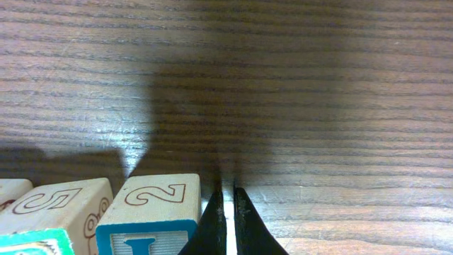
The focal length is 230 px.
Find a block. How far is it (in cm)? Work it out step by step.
Pixel: (146, 226)
Endpoints: (105, 214), (199, 214)
Size in the image = 199 - 105 = 94 px
Physical size ≈ 3.0 cm
Distance = focal length * physical size / size in the image = 230 * 3.0 / 94 = 7.3 cm
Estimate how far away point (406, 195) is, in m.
0.107
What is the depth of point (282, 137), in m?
0.095
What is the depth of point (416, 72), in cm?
9.3
